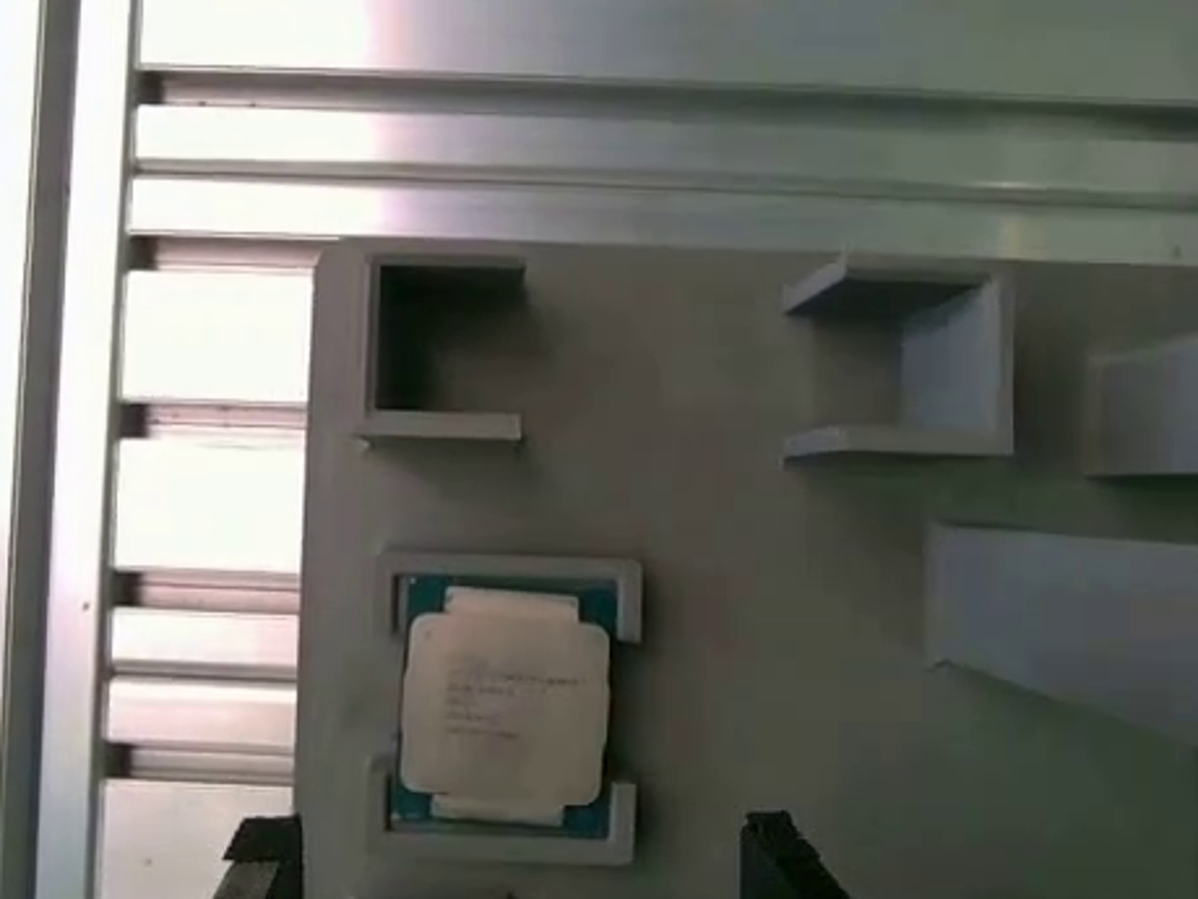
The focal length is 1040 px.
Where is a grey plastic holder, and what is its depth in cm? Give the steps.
Location: (1196, 405)
Endpoints: (1192, 334), (1192, 475)
Size in the image = 475 - 334 = 141 px
True size ≈ 2.8 cm
Distance = focal length × true size / size in the image = 1040 × 2.8 / 141 = 20.7 cm
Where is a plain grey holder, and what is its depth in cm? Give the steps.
Location: (936, 311)
Endpoints: (898, 261), (898, 454)
Size in the image = 454 - 261 = 193 px
True size ≈ 3.7 cm
Distance = focal length × true size / size in the image = 1040 × 3.7 / 193 = 19.9 cm
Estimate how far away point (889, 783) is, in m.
0.231
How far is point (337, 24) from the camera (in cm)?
24.6
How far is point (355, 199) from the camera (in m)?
0.246
